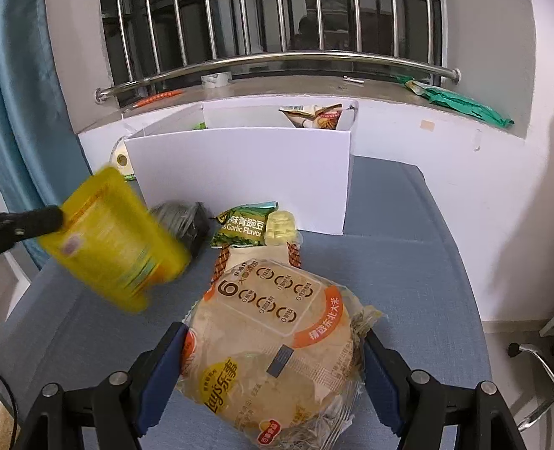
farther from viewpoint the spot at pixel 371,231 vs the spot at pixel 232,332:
spot at pixel 371,231
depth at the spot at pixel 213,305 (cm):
10.7
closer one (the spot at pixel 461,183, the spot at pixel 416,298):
spot at pixel 416,298
